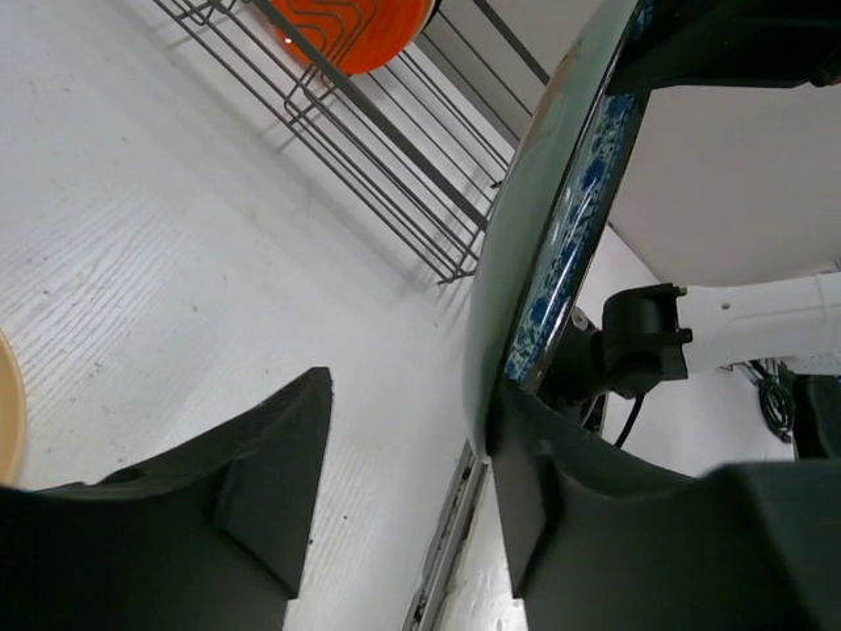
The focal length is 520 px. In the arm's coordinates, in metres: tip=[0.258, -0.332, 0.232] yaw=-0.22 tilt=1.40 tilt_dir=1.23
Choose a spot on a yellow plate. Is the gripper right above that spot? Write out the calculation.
Yellow plate: at (13, 400)
Spot straight below the gripper: (404, 379)
Offset right in the image ~ -0.101 m
Offset up in the image ~ 0.027 m (measured in the arm's xy plane; from this camera angle, the point appears below the landing spot)
Image right, in the arm's axes = (cos(yaw), sin(yaw)) = (cos(-0.22), sin(-0.22)) = (0.976, -0.218)
Image up, in the arm's axes = (-sin(yaw), cos(yaw)) = (0.218, 0.976)
Move = offset right * image right + offset up * image up = -0.101 * (0.976, -0.218) + 0.027 * (0.218, 0.976) = (-0.093, 0.048) m
Target = tip + move = (0.258, -0.332) + (-0.093, 0.048) = (0.165, -0.284) m
Length of the move = sqrt((-0.093)**2 + 0.048**2) = 0.105 m
Lined up (within 0.02 m)? 0.105 >= 0.02, so no
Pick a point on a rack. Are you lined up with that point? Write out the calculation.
Rack: at (392, 130)
Spot straight below the gripper: (404, 379)
Offset right in the image ~ 0.054 m (measured in the arm's xy plane; from this camera angle, the point appears left of the landing spot)
Offset up in the image ~ 0.227 m
Image right, in the arm's axes = (cos(yaw), sin(yaw)) = (cos(-0.22), sin(-0.22)) = (0.976, -0.218)
Image up, in the arm's axes = (-sin(yaw), cos(yaw)) = (0.218, 0.976)
Move = offset right * image right + offset up * image up = 0.054 * (0.976, -0.218) + 0.227 * (0.218, 0.976) = (0.102, 0.210) m
Target = tip + move = (0.258, -0.332) + (0.102, 0.210) = (0.360, -0.122) m
Length of the move = sqrt(0.102**2 + 0.210**2) = 0.233 m
Lined up (within 0.02 m)? 0.233 >= 0.02, so no
